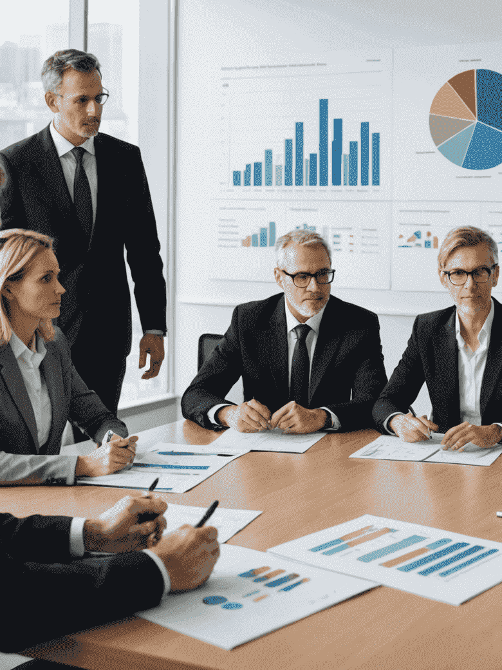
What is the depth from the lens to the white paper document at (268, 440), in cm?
272.1
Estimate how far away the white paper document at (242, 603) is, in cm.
155.2
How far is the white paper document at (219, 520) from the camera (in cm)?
197.3
